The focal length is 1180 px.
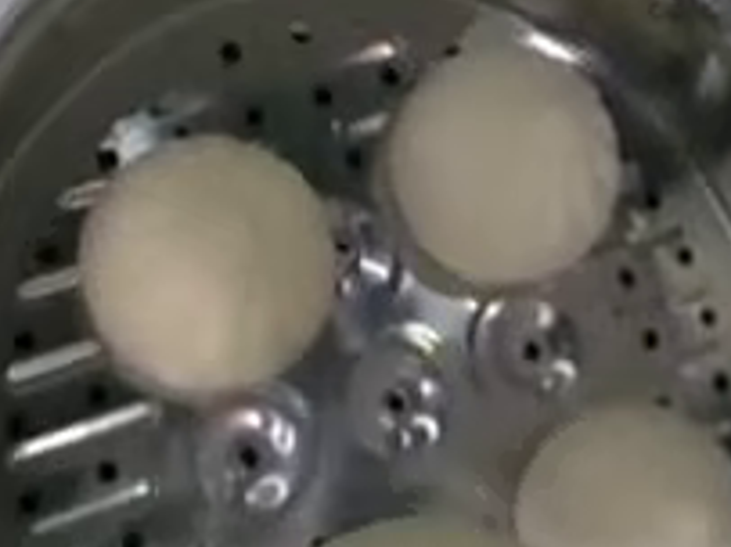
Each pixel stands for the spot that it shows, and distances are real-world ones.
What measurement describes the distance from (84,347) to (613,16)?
7.96 inches

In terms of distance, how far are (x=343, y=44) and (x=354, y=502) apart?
15.3cm

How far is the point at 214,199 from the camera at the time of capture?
33.8 centimetres

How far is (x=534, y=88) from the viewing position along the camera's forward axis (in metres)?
0.368

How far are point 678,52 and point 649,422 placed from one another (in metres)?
0.121

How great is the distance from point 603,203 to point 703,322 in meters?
0.068

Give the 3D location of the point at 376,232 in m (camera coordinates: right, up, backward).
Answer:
(0.004, 0.013, -0.393)

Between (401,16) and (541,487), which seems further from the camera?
(401,16)

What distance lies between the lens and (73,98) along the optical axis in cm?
37.6

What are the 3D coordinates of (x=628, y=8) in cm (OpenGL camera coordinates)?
(8.5, 8.4, -39.0)

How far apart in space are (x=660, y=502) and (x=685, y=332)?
0.079m

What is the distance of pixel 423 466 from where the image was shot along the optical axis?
380 mm

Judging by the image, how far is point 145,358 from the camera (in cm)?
34.7

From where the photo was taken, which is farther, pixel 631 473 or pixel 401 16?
pixel 401 16

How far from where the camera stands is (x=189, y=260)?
0.335 metres

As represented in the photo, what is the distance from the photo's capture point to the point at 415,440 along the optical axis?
0.382m

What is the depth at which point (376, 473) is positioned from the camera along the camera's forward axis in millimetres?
377

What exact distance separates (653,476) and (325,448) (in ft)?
0.336

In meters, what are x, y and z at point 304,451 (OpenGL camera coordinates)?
(-0.019, -0.057, -0.372)

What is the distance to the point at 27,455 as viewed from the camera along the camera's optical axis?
35.0 centimetres
